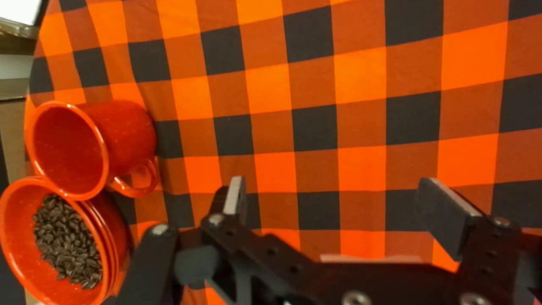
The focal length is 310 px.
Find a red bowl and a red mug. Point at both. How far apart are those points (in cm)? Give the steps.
Red bowl: pixel (23, 195), depth ≈ 36.2 cm
Red mug: pixel (78, 155), depth ≈ 33.0 cm
Gap in the image plane ≈ 9.6 cm
Depth gap = 36.2 − 33.0 = 3.2 cm
Total distance = √(gap in the image plane² + depth gap²) = √(9.6² + 3.2²) = 10.1 cm
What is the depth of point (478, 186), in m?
0.253
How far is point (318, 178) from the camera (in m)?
0.295
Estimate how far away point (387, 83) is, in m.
0.257
